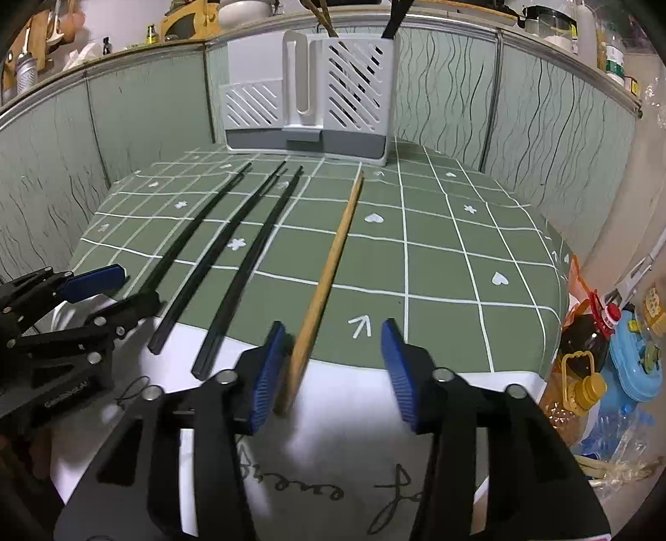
Input: Which is nearer in depth, the point at (268, 434) or the point at (324, 314)? Answer in JSON.
Output: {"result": "point at (268, 434)"}
Input: Of the two, the point at (409, 155) and the point at (484, 332), which is closest to the camera? Answer in JSON.
Output: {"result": "point at (484, 332)"}
Input: How far is the point at (228, 102) from where the picture was taken? (in mm) No need to be exact. Answer in JSON.
Output: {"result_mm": 289}
